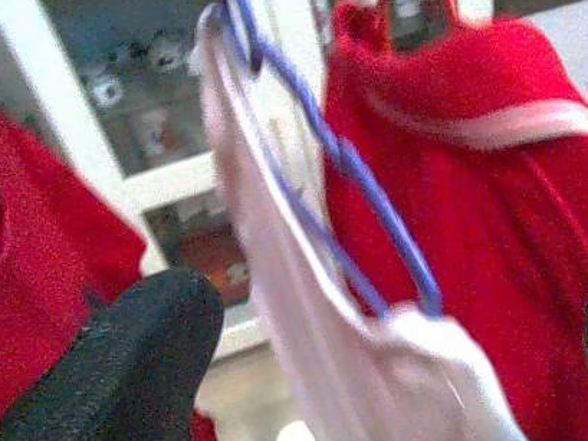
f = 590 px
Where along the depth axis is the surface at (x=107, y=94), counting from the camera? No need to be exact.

0.92 m

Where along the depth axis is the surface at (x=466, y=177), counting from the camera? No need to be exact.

0.20 m

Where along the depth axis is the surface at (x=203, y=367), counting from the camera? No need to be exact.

0.09 m

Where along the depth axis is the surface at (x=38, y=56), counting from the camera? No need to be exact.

0.83 m

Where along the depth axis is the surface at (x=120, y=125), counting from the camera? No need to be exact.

0.94 m

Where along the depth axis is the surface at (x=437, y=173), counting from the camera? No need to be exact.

0.21 m

